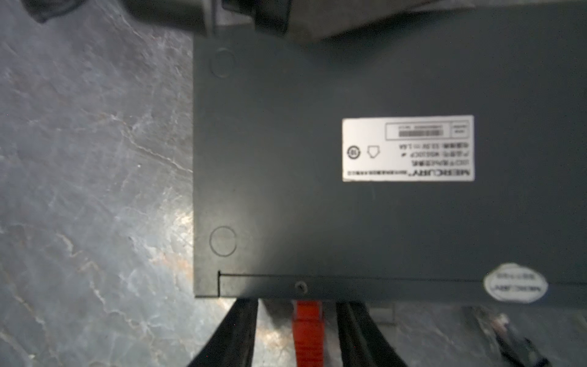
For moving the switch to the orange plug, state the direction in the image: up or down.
down

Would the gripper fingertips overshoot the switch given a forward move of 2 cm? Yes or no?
Yes

